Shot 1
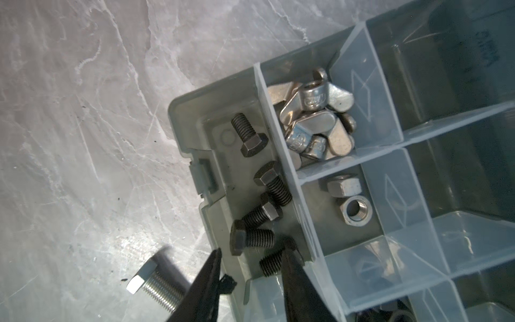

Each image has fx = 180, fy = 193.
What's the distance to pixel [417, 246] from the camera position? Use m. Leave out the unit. 0.114
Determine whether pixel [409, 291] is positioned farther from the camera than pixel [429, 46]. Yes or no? No
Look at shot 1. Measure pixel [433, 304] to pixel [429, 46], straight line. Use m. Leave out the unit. 0.172
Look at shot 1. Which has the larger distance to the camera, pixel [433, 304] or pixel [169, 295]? pixel [169, 295]
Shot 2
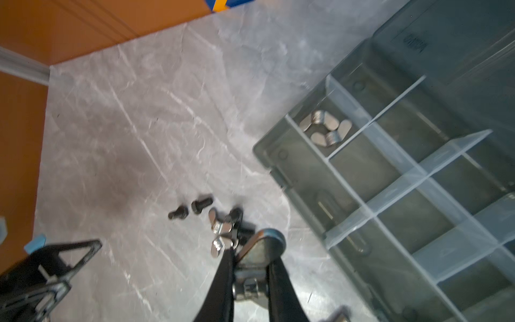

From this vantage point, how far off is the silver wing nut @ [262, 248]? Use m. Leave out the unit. 0.077
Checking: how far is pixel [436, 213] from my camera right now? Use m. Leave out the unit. 0.217
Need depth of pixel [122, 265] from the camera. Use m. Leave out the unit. 0.389
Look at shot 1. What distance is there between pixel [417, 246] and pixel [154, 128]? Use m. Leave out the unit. 0.221
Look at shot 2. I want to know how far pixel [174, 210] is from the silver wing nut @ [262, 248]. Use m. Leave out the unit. 0.292
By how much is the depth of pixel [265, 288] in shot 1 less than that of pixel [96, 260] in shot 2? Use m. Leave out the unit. 0.275
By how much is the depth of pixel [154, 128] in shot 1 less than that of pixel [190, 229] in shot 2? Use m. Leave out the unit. 0.164
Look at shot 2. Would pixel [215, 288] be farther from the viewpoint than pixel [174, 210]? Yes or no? No
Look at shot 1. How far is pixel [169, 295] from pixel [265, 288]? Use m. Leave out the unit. 0.084
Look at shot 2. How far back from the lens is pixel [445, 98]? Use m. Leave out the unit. 0.189
